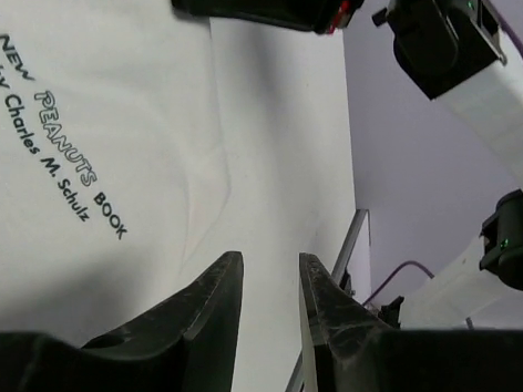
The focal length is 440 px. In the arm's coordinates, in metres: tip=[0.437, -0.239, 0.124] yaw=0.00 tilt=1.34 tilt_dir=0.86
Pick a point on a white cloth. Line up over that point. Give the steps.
White cloth: pixel (70, 60)
Where the gripper would land: (113, 252)
Gap right in the picture ≈ -0.021 m
Gap up in the picture ≈ 0.069 m
Picture right, in the arm's axes = (cos(yaw), sin(yaw)) = (cos(0.00), sin(0.00)) = (1.000, 0.000)
Picture up, in the arm's axes = (-sin(yaw), cos(yaw)) = (0.000, 1.000)
Move = gap right · picture right + gap up · picture up = -0.021 · (1.000, 0.000) + 0.069 · (0.000, 1.000) = (-0.021, 0.069) m
Goal = tip + move = (0.437, -0.239) + (-0.021, 0.069) = (0.416, -0.170) m
Length of the move = √((-0.021)² + 0.069²) = 0.072 m
Lined up already (within 0.02 m)? 0.072 ≥ 0.02, so no
